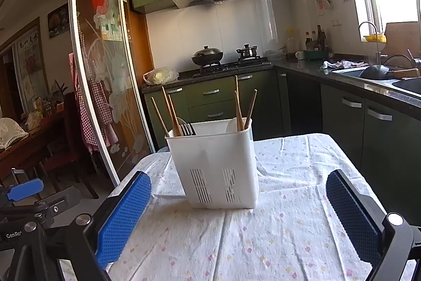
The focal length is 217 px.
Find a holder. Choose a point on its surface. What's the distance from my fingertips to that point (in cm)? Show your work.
Where the fingertips would meet: at (237, 174), depth ~ 12.9 cm
Holder: at (218, 167), depth ~ 35.3 cm
Forward = object depth - fingertip depth = 35.3 - 12.9 = 22.4 cm
Right of the fingertips ~ -3.0 cm
Down from the fingertips ~ 5.2 cm
Straight-line distance = sqrt(forward**2 + right**2 + down**2) = sqrt(22.4**2 + (-3.0)**2 + 5.2**2) = 23.2 cm
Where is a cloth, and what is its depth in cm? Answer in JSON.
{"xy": [255, 261], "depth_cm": 26.0}
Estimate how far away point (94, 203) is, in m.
1.533
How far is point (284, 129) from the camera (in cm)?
214.4
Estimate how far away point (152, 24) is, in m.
2.282
